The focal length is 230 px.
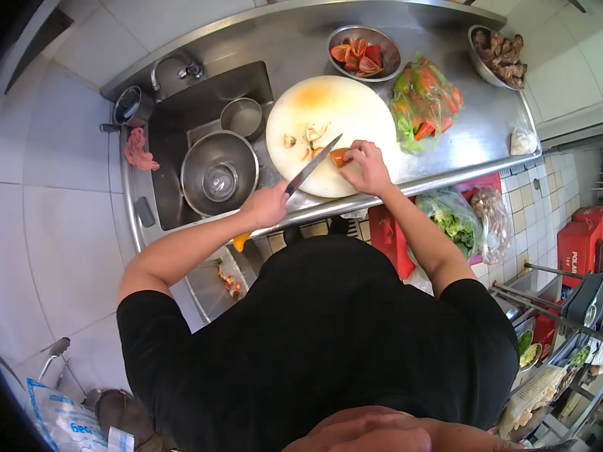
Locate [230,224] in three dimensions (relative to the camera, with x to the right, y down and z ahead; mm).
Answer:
(-134, -2, 425)

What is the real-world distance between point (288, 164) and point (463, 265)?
488mm

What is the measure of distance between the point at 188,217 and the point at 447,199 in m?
1.09

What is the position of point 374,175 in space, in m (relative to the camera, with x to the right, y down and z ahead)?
(0.170, -0.117, 0.516)

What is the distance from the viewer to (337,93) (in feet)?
1.93

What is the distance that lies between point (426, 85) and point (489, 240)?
23.66 inches

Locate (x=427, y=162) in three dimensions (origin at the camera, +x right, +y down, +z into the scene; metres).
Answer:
(0.413, -0.209, 0.667)

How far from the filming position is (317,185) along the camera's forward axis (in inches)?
23.74

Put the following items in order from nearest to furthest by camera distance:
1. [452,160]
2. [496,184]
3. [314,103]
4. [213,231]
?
[213,231] → [314,103] → [452,160] → [496,184]

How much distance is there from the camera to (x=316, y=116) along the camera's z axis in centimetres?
60.0

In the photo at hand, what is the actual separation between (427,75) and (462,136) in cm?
28.4

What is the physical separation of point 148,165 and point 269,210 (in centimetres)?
58.4

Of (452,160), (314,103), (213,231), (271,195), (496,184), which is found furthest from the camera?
(496,184)

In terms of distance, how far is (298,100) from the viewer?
0.59 metres

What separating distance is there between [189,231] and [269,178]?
2.279 feet

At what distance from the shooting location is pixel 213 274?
3.990 feet

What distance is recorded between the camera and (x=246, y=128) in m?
1.00

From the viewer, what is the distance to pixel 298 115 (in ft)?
1.95

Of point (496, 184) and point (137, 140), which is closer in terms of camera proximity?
point (137, 140)

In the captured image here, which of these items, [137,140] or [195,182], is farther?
[195,182]

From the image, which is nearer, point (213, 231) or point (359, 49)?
point (213, 231)

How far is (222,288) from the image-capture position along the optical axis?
4.143ft

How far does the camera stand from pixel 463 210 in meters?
0.76
